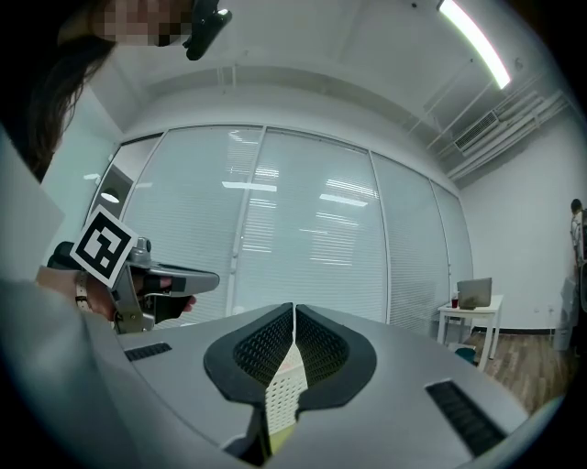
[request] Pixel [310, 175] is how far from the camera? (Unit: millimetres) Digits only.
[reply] 1017
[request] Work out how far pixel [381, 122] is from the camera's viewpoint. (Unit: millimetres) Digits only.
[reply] 1477
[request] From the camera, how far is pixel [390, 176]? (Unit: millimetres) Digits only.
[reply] 1192
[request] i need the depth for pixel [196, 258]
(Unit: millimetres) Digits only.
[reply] 738
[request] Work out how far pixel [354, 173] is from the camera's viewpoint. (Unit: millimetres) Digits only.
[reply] 1105
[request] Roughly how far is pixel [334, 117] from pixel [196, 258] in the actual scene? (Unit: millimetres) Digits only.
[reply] 1911
